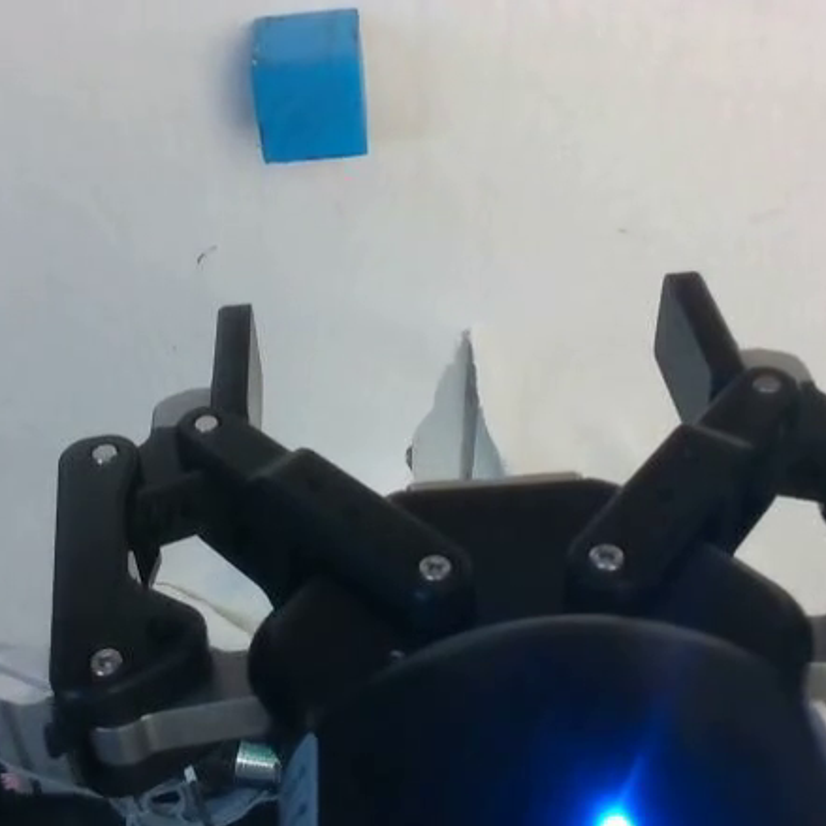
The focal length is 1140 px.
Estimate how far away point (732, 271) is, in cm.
63.1
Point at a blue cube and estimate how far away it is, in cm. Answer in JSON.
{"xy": [307, 66], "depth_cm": 50.1}
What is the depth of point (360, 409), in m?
0.706
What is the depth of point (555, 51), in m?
0.548
